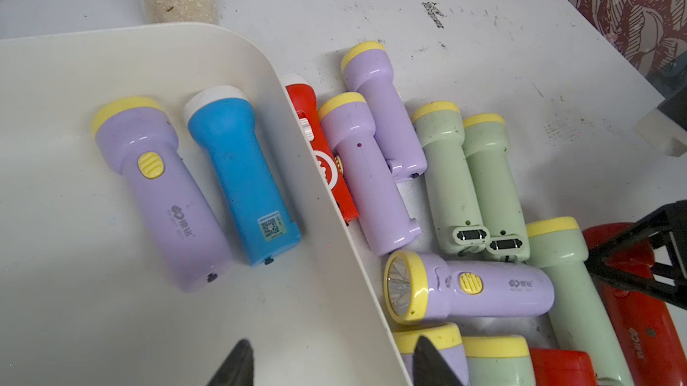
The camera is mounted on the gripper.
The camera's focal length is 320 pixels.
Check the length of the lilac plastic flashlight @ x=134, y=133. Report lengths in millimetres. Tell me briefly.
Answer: The overall length of the lilac plastic flashlight @ x=134, y=133 works out to 122 mm.
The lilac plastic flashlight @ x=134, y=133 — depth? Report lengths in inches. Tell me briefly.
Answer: The z-distance from the camera to the lilac plastic flashlight @ x=134, y=133 is 7.7 in.
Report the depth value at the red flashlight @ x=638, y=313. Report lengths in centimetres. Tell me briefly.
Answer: The red flashlight @ x=638, y=313 appears at a camera distance of 24.7 cm.
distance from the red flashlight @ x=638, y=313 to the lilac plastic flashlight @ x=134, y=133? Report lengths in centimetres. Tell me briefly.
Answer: Going straight from the red flashlight @ x=638, y=313 to the lilac plastic flashlight @ x=134, y=133 covers 38.7 cm.
